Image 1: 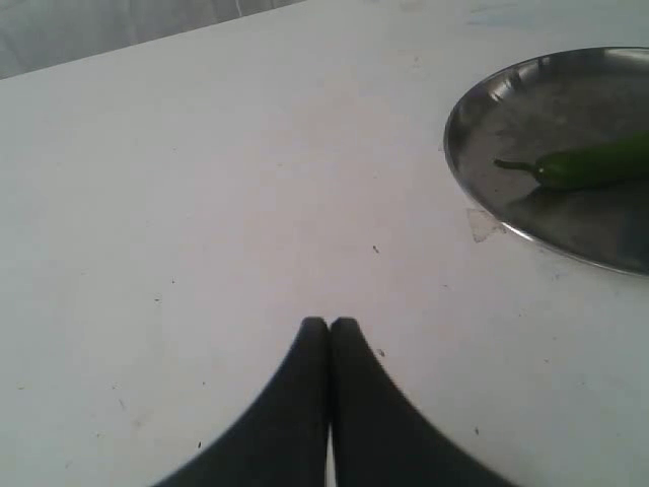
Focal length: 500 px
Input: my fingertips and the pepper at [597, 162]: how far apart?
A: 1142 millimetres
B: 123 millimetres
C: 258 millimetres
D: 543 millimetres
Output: C
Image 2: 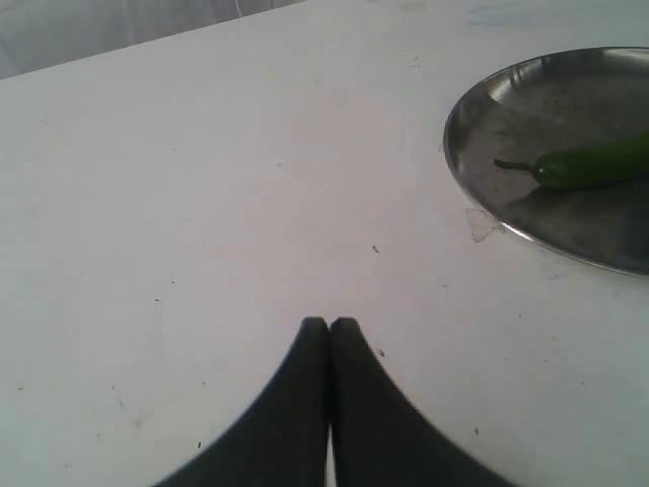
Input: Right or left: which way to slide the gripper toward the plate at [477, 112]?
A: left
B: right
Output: B
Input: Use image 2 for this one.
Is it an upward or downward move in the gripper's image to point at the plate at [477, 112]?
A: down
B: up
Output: B
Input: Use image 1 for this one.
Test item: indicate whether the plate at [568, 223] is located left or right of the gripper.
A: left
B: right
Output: B
